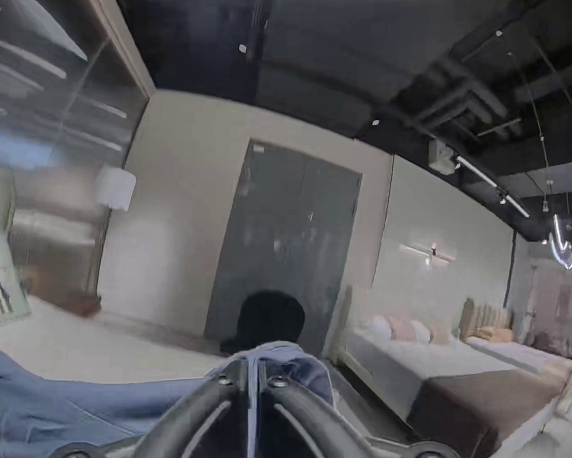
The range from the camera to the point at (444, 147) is 3.18m.
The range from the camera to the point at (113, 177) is 1.65m.
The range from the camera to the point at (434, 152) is 3.24m.
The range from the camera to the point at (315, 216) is 2.86m.
